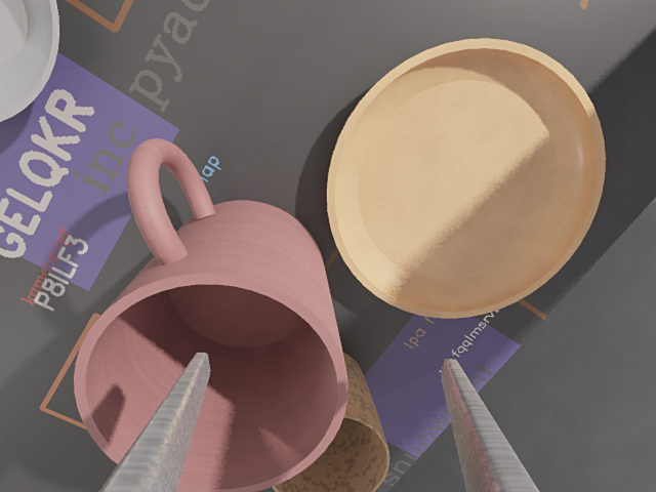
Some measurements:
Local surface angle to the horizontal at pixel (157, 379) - 89 degrees
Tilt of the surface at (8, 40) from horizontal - 0 degrees
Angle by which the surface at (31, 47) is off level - 43 degrees
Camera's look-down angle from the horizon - 70 degrees
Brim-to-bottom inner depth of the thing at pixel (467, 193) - 1.3 cm
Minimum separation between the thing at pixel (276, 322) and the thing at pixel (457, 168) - 1.0 cm
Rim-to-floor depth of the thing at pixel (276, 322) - 9.3 cm
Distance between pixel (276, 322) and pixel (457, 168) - 12.8 cm
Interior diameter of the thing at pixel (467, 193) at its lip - 13.2 cm
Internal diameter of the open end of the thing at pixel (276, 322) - 8.4 cm
